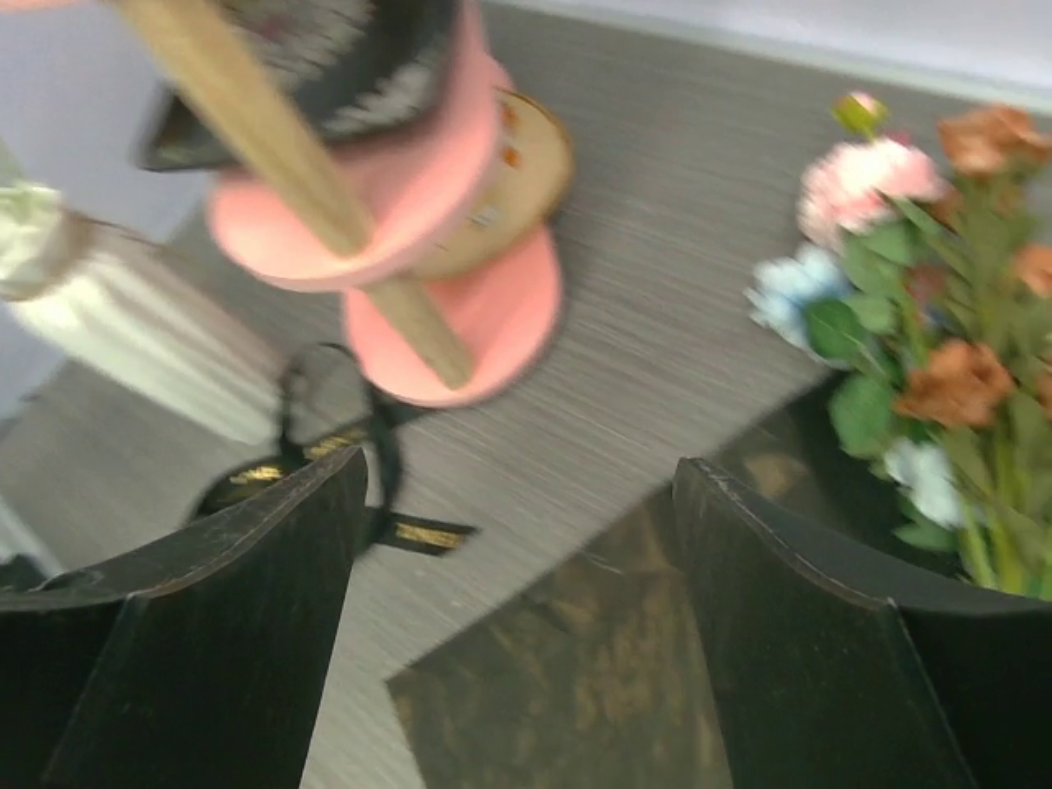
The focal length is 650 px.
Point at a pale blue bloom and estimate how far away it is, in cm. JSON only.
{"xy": [791, 283], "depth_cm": 42.8}
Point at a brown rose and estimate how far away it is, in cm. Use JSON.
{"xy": [962, 385], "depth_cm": 31.1}
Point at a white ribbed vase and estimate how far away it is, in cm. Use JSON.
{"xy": [89, 286], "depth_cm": 36.5}
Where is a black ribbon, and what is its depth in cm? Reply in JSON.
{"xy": [421, 535], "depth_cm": 46.3}
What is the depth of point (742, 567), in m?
0.10
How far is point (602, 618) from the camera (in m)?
0.41
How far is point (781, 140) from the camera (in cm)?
52.0
